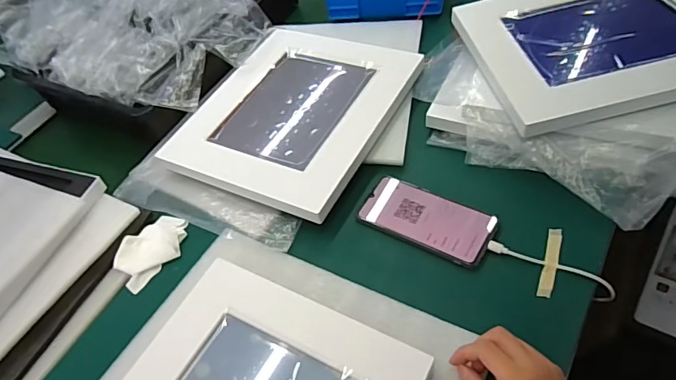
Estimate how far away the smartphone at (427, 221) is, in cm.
53.7
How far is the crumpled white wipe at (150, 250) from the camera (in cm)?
56.8
